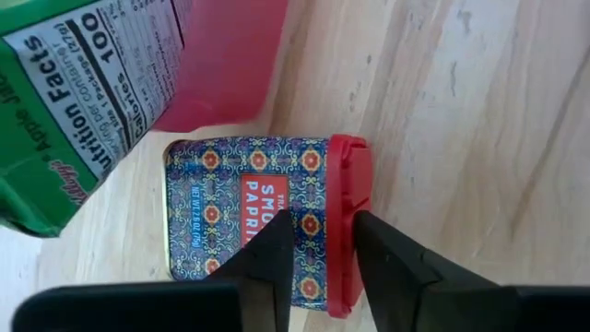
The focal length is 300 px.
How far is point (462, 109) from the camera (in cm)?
11.9
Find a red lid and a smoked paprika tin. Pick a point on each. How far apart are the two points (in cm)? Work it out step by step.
Red lid: at (348, 170), depth ≈ 10.3 cm
Smoked paprika tin: at (241, 178), depth ≈ 11.6 cm
Offset across the image ≈ 4.0 cm
Depth offset = 11.6 - 10.3 = 1.3 cm
Distance = √(offset across the image² + depth offset²) = √(4.0² + 1.3²) = 4.2 cm
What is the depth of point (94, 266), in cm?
21.8
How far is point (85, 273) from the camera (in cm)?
22.3
